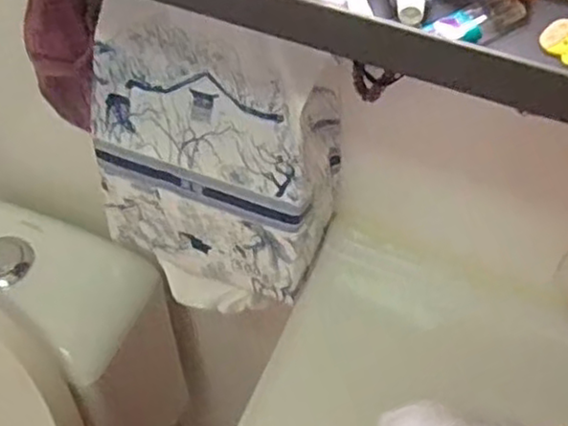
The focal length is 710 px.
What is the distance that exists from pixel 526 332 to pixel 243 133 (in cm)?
32.8

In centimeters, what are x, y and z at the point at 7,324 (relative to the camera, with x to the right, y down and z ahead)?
(-28.1, 11.1, 75.1)

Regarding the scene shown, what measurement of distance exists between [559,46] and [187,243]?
410 mm

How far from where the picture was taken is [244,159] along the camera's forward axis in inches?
23.42

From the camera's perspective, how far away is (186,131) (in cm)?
60.7

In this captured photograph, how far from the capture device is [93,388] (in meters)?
0.853

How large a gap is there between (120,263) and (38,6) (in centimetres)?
43.4

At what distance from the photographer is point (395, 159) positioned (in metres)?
0.677

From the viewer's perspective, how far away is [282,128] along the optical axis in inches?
22.61

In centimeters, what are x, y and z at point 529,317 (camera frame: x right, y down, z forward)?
(23.2, 9.7, 66.3)

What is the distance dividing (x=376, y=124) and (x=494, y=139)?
11.1cm

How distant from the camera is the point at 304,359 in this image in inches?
25.85

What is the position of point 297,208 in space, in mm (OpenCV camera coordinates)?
(13, -5, 599)

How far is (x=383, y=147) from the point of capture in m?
0.675

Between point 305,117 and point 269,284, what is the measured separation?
170 millimetres

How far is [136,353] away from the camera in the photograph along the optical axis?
3.292 feet

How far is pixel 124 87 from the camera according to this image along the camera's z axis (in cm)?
60.5
